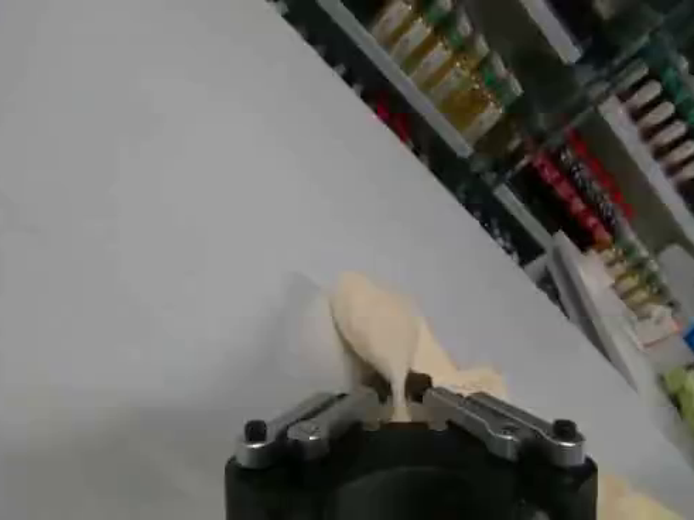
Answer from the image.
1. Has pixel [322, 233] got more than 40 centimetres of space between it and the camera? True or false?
False.
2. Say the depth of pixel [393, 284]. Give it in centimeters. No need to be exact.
33 centimetres.
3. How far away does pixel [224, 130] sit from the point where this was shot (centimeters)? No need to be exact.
28 centimetres.
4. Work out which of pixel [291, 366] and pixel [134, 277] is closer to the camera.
Pixel [134, 277].
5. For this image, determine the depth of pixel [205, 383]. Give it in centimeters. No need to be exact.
17 centimetres.
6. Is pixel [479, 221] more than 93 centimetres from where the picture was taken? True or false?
True.
